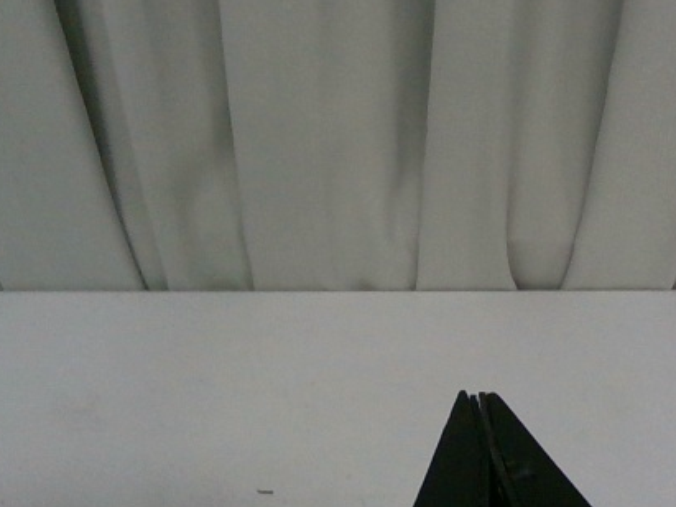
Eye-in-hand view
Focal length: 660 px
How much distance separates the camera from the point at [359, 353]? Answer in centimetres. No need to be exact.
Looks like 52 centimeters.

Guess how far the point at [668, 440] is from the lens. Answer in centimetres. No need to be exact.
The camera is 42 centimeters from the point at [668, 440].

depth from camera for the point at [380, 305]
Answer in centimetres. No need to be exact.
It's roughly 57 centimeters from the lens.

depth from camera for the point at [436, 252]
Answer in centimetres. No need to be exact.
55 centimeters from the camera.

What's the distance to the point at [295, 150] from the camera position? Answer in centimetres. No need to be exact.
49 centimeters from the camera.

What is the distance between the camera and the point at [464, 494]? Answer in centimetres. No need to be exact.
The depth is 7 centimeters.

